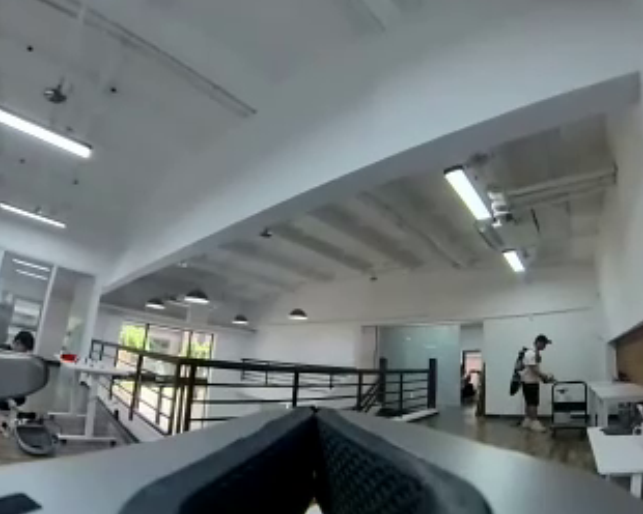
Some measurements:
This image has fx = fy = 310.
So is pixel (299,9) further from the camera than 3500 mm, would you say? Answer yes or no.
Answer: No
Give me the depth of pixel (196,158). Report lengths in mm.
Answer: ~3696 mm
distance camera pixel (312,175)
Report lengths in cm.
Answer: ~199.3 cm
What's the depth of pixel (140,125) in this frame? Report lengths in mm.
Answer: ~3352 mm
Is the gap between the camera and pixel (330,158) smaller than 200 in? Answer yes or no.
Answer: Yes
